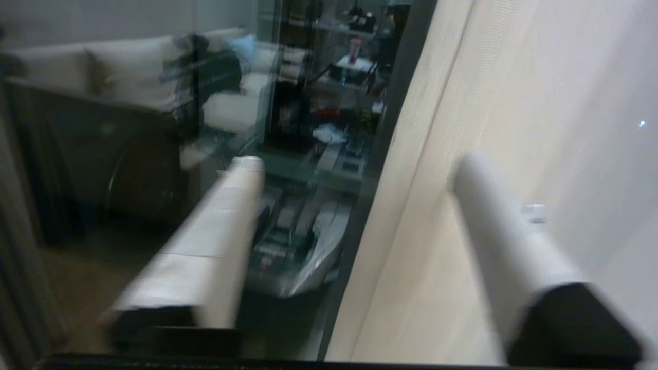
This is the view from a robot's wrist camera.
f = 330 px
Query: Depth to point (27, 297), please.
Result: 0.719 meters
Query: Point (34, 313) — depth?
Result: 0.741 meters
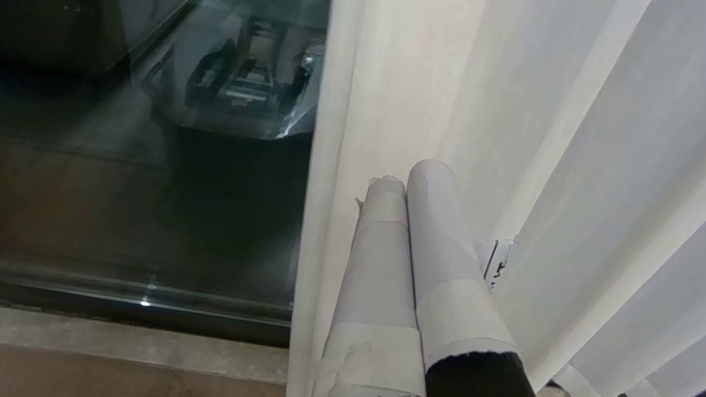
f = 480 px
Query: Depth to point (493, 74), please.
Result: 0.471 meters
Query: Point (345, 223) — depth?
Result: 0.544 meters
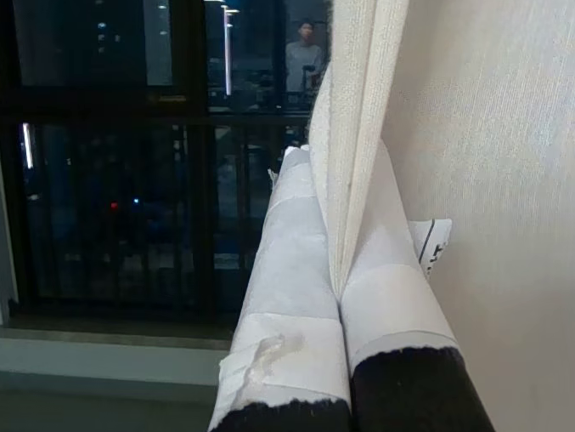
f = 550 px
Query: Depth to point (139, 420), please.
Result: 1.935 meters
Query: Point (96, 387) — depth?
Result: 2.129 meters
